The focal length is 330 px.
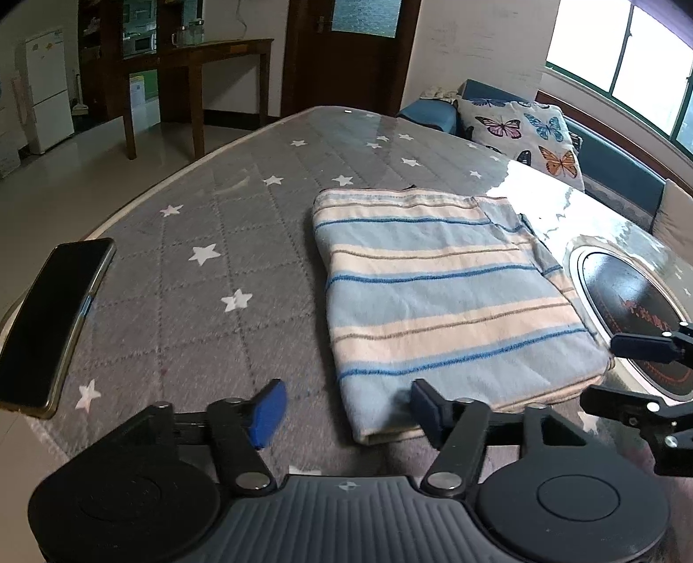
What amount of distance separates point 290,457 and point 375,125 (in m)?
0.542

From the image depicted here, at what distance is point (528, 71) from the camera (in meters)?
1.407

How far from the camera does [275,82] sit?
2031 millimetres

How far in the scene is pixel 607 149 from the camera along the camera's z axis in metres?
1.306

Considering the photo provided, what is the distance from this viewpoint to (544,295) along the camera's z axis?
21.1 cm

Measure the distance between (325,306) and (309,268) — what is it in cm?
3.8

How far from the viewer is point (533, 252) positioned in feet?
0.834

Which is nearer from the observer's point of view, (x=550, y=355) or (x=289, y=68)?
(x=550, y=355)

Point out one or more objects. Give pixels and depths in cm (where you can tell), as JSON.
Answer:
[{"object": "black smartphone", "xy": [46, 323]}, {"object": "grey star-patterned table cover", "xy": [223, 243], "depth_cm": 25.4}, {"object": "folded striped garment", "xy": [439, 297], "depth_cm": 20.7}]

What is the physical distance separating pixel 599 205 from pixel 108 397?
2.454ft

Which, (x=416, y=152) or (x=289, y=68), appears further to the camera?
(x=289, y=68)

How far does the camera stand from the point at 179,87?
2.263 meters

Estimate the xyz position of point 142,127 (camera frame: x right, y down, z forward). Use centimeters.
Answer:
(-194.6, -151.5, 246.2)

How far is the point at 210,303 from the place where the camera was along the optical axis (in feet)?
0.680

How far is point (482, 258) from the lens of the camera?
9.28 inches

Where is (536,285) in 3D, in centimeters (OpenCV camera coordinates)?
(14.2, 0.1, 21.8)

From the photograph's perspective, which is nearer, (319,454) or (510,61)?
(319,454)

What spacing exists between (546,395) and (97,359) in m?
0.286
